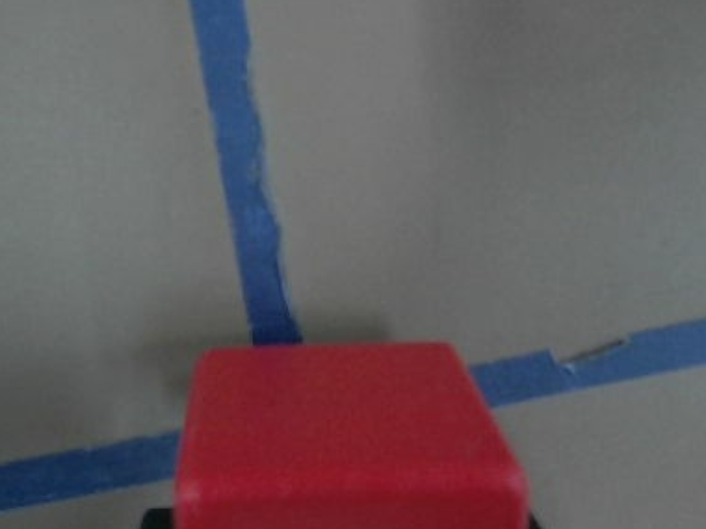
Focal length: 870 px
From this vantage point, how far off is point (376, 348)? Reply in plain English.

Somewhere near 16.1 cm.

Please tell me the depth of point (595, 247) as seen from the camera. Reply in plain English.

Estimated at 17.8 cm.

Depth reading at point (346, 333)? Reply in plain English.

It's about 17.4 cm away.

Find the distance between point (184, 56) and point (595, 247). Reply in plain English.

Roughly 8.9 cm in a straight line.

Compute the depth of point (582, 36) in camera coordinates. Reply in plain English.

Depth: 16.7 cm.

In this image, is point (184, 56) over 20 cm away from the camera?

No

